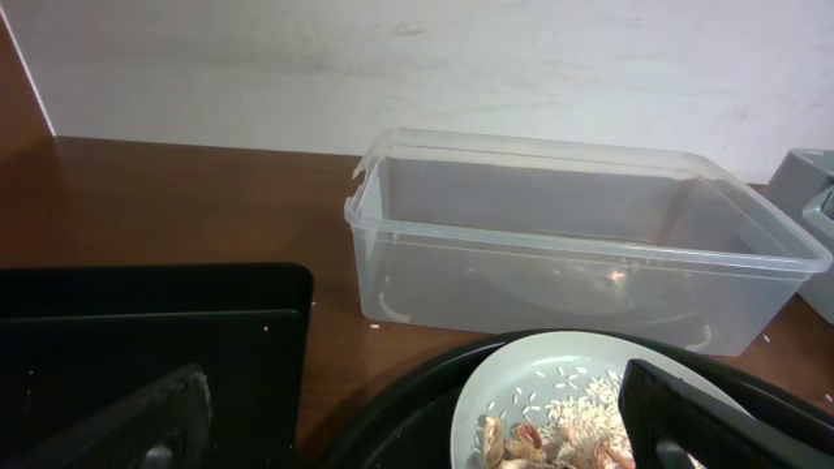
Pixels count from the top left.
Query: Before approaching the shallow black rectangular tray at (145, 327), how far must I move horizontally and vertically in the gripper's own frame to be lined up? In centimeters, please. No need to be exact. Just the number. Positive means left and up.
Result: 20, -13
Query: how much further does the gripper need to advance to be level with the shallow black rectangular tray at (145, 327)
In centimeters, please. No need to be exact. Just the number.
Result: 18
